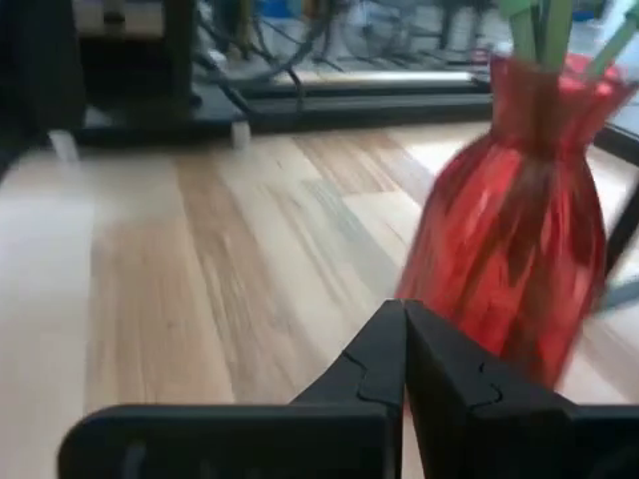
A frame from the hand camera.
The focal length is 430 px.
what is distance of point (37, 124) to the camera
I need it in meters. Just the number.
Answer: 0.124
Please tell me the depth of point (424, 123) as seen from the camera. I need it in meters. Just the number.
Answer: 0.389
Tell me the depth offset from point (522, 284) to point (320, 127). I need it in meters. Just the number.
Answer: 0.230
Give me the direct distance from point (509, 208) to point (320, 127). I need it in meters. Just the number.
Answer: 0.249
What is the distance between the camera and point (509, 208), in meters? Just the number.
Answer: 0.125
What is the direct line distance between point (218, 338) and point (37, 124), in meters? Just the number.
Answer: 0.090
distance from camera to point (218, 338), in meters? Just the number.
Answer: 0.167
